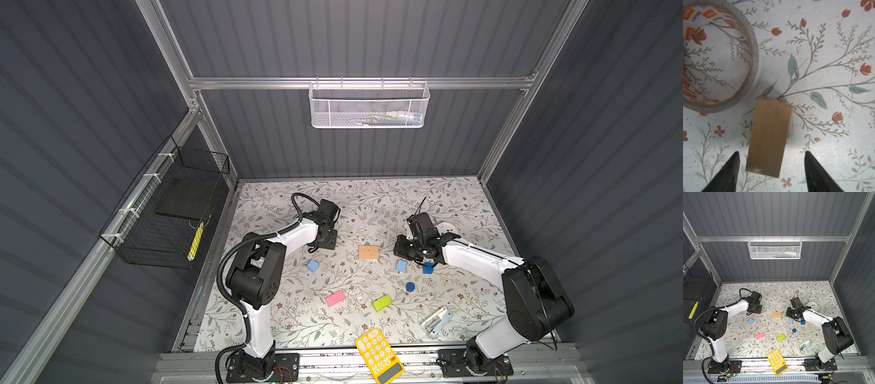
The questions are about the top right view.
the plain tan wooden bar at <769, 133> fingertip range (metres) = 0.02
